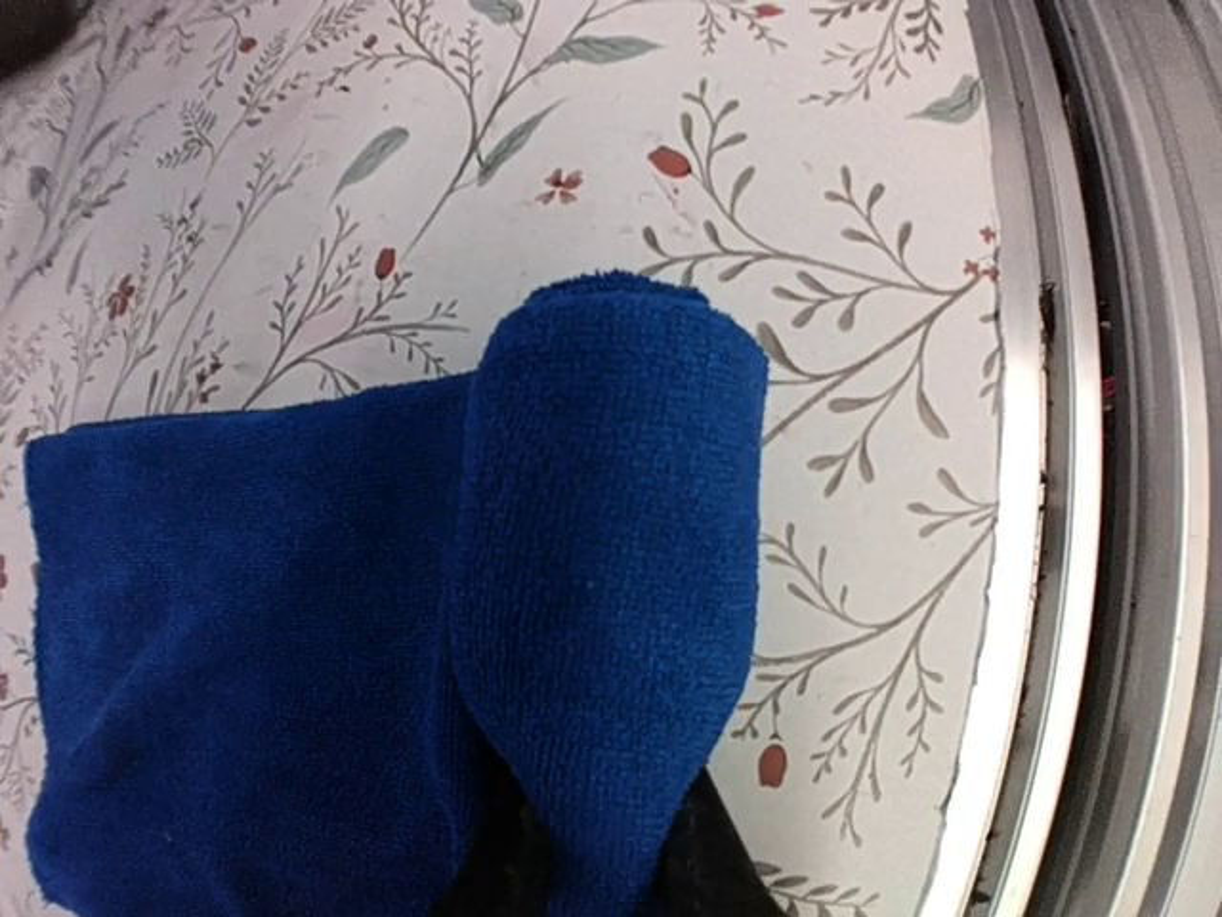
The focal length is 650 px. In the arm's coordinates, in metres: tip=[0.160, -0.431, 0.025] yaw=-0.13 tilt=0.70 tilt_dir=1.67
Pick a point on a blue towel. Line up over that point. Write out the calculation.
Blue towel: at (312, 610)
Going straight down, the gripper lands at: (627, 751)
Error right in the picture ≈ -0.063 m
Error up in the picture ≈ 0.025 m
Picture right, in the arm's axes = (cos(yaw), sin(yaw)) = (cos(-0.13), sin(-0.13)) = (0.992, -0.130)
Picture up, in the arm's axes = (-sin(yaw), cos(yaw)) = (0.130, 0.992)
Move = error right · picture right + error up · picture up = -0.063 · (0.992, -0.130) + 0.025 · (0.130, 0.992) = (-0.059, 0.033) m
Target = tip + move = (0.160, -0.431) + (-0.059, 0.033) = (0.101, -0.398) m
Length of the move = √((-0.059)² + 0.033²) = 0.068 m
Lined up to begin with (within 0.02 m)? 0.068 ≥ 0.02, so no
